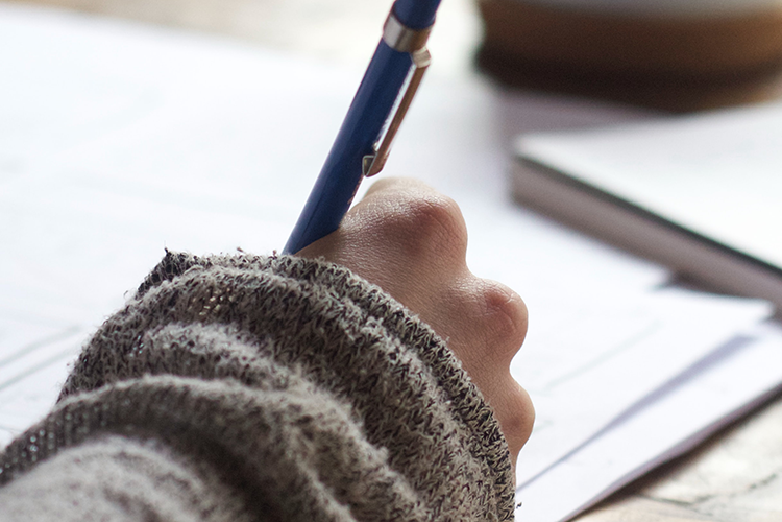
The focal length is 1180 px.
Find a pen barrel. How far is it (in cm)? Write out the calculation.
Pixel: (351, 147)
Endpoints: (295, 252), (397, 51)
Apparent span = sqrt((397 - 295)**2 + (252 - 51)**2) = 225 px
Real span ~ 6.3 cm
Depth = focal length * real span / apparent span = 1180 * 6.3 / 225 = 33.0 cm
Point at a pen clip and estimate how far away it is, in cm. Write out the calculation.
Pixel: (408, 93)
Endpoints: (370, 176), (412, 30)
Apparent span = sqrt((412 - 370)**2 + (176 - 30)**2) = 152 px
Real span ~ 4.1 cm
Depth = focal length * real span / apparent span = 1180 * 4.1 / 152 = 31.8 cm
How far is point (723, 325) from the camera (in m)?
0.441
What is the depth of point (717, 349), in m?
0.431
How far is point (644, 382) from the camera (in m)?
0.405
